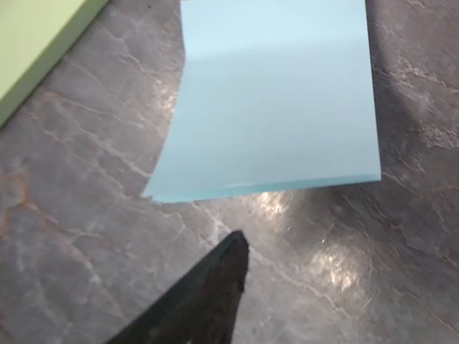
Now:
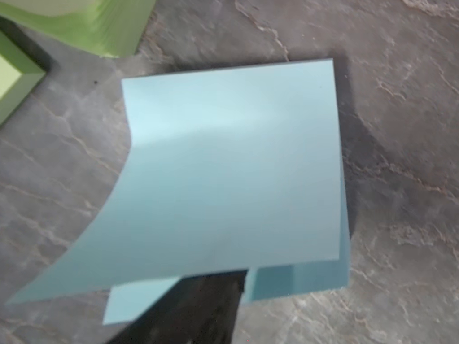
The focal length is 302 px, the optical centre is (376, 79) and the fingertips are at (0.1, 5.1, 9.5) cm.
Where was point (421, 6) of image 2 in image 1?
out of view
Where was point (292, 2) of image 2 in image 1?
out of view
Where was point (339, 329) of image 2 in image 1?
[376, 236]
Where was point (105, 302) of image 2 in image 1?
[155, 210]
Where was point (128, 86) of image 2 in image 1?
[184, 7]
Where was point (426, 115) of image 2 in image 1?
[445, 21]
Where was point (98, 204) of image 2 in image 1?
[153, 116]
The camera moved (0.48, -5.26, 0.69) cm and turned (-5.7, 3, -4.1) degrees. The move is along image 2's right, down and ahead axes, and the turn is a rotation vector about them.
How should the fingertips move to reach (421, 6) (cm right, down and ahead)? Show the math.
Match in image 1: out of view, so can't triangulate
Estimated depth: about 13.2 cm
Right of the camera: about 2.0 cm
Down from the camera: about -3.0 cm
Offset = (right, down, depth) - fingertips = (2.0, -3.0, 13.2) - (0.1, 5.1, 9.5) = (1.9, -8.1, 3.7) cm
Between the fingers? no
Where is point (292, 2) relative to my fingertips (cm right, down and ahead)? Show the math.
Match in image 1: out of view, so can't triangulate
Estimated depth: about 12.6 cm
Right of the camera: about -3.5 cm
Down from the camera: about -3.0 cm
Offset = (right, down, depth) - fingertips = (-3.5, -3.0, 12.6) - (0.1, 5.1, 9.5) = (-3.6, -8.1, 3.1) cm
Between the fingers? no
